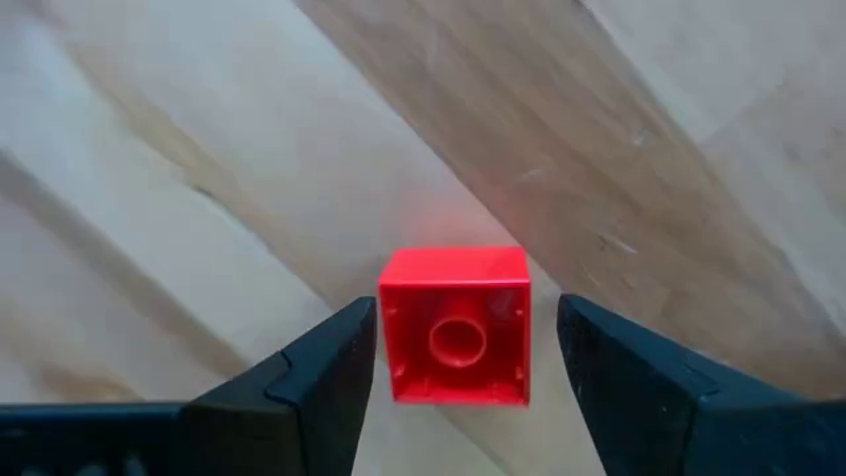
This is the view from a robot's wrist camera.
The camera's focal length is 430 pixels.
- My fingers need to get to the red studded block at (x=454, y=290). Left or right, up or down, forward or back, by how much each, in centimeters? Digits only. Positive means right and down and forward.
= -0.6, -1.2, -1.1
